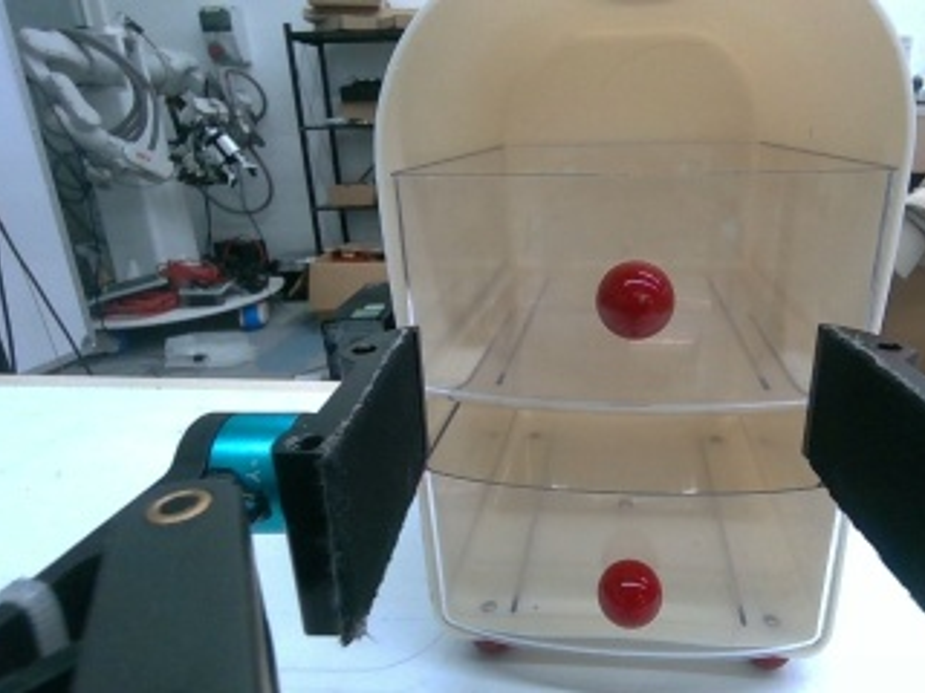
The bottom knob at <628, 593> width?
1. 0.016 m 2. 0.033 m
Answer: 1
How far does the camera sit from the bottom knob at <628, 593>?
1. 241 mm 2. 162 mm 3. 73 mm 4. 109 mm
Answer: 2
